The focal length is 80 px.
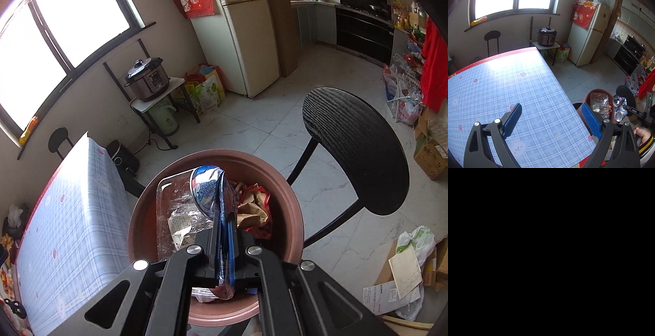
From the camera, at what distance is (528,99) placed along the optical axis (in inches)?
11.24

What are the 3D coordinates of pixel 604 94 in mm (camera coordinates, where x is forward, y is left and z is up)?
(379, -286, -59)

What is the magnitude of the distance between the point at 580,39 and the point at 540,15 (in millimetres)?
828

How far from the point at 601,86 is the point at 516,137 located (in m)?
1.69

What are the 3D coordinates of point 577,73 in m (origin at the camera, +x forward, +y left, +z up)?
(1.546, -0.513, 0.211)

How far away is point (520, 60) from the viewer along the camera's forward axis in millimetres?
411

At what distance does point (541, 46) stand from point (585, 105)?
1.18 meters

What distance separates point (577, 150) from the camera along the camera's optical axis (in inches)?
7.54

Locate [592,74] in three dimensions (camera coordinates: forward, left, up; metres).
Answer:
(1.617, -0.887, 0.205)

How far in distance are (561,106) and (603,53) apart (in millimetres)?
3036

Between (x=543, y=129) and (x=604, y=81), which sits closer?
(x=543, y=129)

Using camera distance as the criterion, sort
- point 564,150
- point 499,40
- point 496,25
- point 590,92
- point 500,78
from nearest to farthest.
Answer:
point 564,150, point 500,78, point 590,92, point 496,25, point 499,40

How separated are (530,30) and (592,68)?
154.5 cm

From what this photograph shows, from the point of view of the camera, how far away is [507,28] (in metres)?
0.86

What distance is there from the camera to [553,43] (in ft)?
3.74

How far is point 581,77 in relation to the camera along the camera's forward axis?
4.892 feet

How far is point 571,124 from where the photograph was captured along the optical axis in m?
0.25

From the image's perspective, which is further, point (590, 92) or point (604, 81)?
point (604, 81)

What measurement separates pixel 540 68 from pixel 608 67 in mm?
2404

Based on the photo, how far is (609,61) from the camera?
2.29m

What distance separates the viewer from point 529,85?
1.061 ft

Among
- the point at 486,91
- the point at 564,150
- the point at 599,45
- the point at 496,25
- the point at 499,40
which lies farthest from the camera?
the point at 599,45

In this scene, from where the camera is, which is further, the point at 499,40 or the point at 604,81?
the point at 604,81
